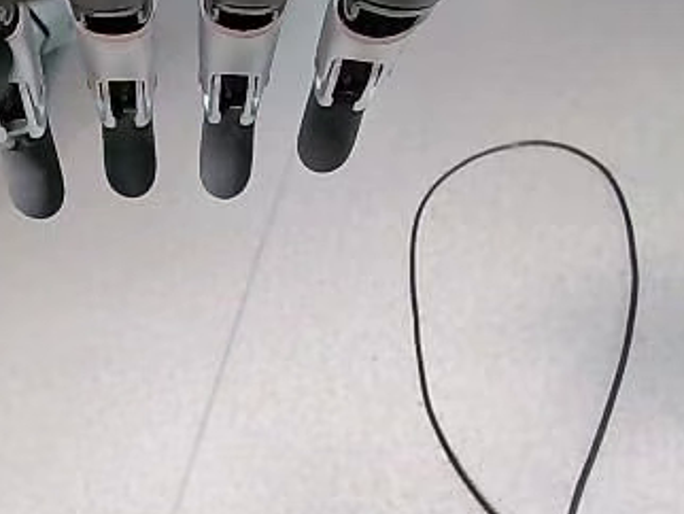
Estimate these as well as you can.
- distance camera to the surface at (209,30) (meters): 0.15
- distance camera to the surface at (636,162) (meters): 0.73
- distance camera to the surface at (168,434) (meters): 0.60
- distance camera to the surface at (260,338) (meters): 0.66
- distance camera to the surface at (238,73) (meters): 0.16
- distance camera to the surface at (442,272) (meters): 0.68
